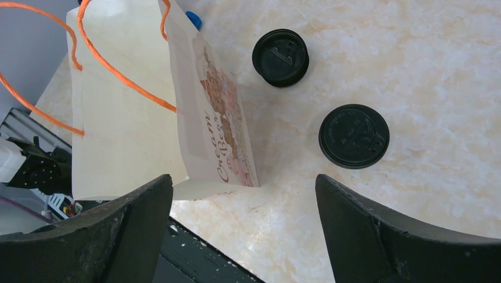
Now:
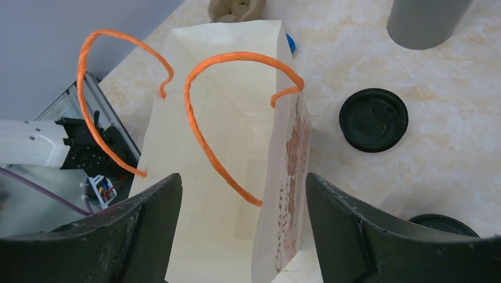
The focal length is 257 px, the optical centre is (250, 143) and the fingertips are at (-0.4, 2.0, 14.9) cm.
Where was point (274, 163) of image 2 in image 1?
[185, 85]
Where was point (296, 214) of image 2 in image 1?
[242, 153]
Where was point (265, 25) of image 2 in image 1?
out of view
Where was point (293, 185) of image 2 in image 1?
[226, 122]
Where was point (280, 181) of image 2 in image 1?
[204, 110]
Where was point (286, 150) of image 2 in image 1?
[202, 86]
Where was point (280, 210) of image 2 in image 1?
[212, 134]
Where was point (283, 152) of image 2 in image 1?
[198, 86]
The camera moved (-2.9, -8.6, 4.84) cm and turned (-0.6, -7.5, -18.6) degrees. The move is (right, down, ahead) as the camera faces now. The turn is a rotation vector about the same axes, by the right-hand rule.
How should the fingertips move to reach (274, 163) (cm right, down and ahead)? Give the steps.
In image 1: (185, 85)
Lens distortion: small
Corrected for the turn = (185, 85) rotated by (0.6, 7.5, 18.6) degrees = (241, 71)
Shift in y = 71 - 163 = -92 px
Pixels from centre = 71 - 143 = -72 px
Depth = (focal length · move down - pixels from centre · move ahead) / shift = (257 · (-8.6) - (-72) · 4.84) / (-92) = (-2210.2 - (-348.48)) / (-92) = -1861.72 / (-92) = 20.2 cm
Right of the camera = (x - centre x) · depth / focal length = (274 - 250) · 20.2 / 257 = 1.9 cm
Down from the camera = (y - centre y) · depth / focal length = (163 - 143) · 20.2 / 257 = 1.6 cm
From the fingertips = (right, down, depth) - fingertips = (1.9, 1.6, 20.2) - (-0.4, 2.0, 14.9) = (2.3, -0.4, 5.3) cm
Between the fingers? no
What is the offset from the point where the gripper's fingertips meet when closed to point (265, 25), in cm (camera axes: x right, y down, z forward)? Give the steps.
In image 1: out of view, so can't triangulate
Estimated depth ≈ 21.2 cm
Right of the camera ≈ 1.2 cm
Down from the camera ≈ -9.9 cm
From the fingertips = (right, down, depth) - fingertips = (1.2, -9.9, 21.2) - (-0.4, 2.0, 14.9) = (1.6, -11.9, 6.3) cm
Between the fingers? no
